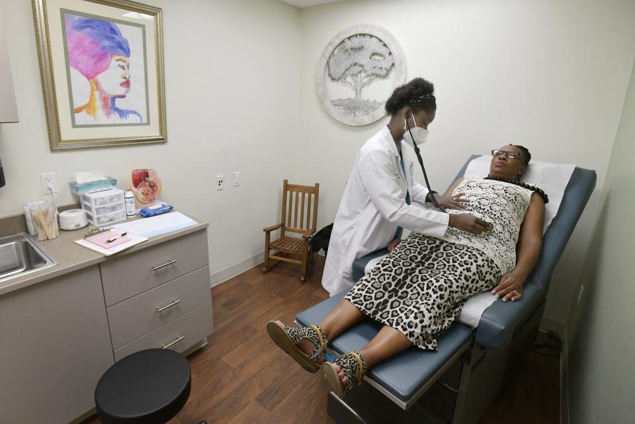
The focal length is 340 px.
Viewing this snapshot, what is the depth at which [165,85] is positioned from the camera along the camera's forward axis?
2.07m

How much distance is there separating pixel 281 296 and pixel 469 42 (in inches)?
84.6

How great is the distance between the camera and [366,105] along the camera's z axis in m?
2.63

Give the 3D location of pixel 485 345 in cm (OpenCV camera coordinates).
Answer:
(61, 48, 124)

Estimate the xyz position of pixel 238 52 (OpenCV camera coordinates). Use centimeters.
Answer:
(-56, -114, 245)

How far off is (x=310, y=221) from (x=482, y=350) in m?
1.99

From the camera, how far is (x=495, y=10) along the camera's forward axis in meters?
2.07

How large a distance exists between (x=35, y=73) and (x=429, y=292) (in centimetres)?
196

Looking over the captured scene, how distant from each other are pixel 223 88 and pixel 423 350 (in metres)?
2.09

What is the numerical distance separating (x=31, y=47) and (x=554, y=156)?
110 inches

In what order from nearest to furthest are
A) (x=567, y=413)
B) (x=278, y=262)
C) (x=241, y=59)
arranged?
(x=567, y=413) → (x=241, y=59) → (x=278, y=262)

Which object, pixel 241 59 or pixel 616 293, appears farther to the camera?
pixel 241 59

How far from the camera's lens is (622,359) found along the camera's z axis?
104 centimetres

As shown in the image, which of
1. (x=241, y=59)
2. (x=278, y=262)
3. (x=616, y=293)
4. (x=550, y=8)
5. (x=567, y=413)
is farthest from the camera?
(x=278, y=262)

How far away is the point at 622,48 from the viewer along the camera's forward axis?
1794 mm

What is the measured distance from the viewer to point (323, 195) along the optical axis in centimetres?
309

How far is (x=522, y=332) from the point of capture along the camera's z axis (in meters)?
1.69

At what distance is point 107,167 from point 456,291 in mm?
1867

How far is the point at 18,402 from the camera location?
1251mm

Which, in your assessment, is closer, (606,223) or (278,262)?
(606,223)

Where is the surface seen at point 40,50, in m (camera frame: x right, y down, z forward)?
(-1.25, -0.73, 1.55)

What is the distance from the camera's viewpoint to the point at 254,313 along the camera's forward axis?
7.73 feet

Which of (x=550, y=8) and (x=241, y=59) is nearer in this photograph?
(x=550, y=8)
